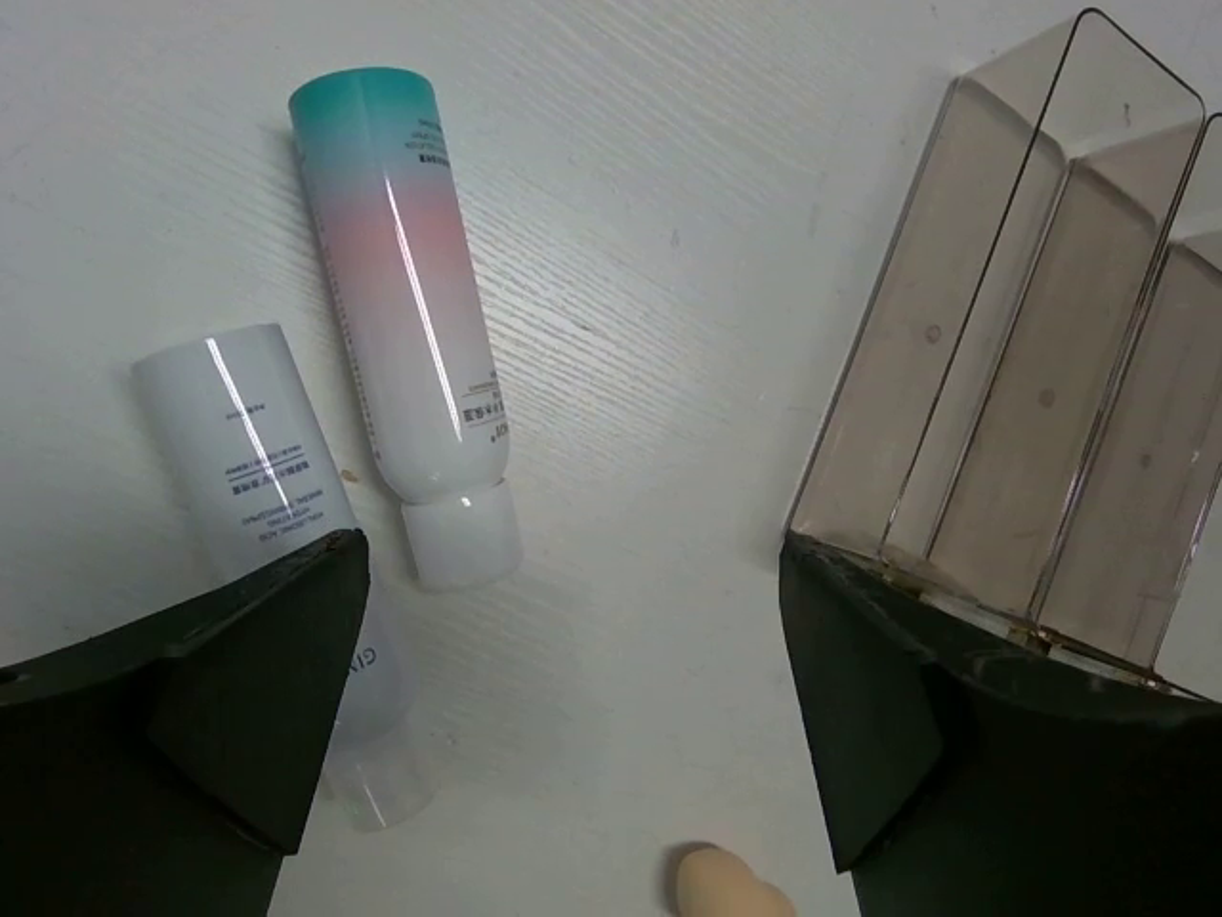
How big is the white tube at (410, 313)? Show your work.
Real size ≈ 15.9 cm
Edges: (353, 71), (474, 584)
Size in the image = √((474 - 353)² + (584 - 71)²) = 527 px
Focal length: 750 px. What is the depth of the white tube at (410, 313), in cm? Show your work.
Distance from the camera = focal length × real size / size in the image = 750 × 15.9 / 527 = 22.6 cm
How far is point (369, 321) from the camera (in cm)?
22.6
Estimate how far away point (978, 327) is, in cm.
34.7
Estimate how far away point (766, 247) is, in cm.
30.8
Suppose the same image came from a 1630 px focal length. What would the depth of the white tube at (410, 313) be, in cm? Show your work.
Distance from the camera = focal length × real size / size in the image = 1630 × 15.9 / 527 = 49.2 cm
